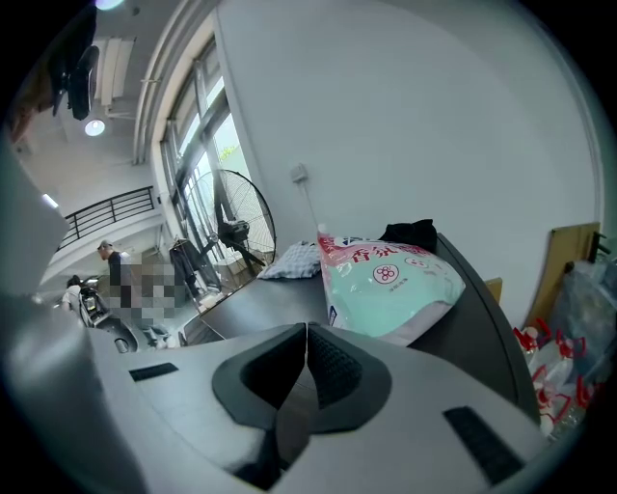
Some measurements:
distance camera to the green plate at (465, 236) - Not in the image.
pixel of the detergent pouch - (386, 285)
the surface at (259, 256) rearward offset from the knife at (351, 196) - Can't see any knife.
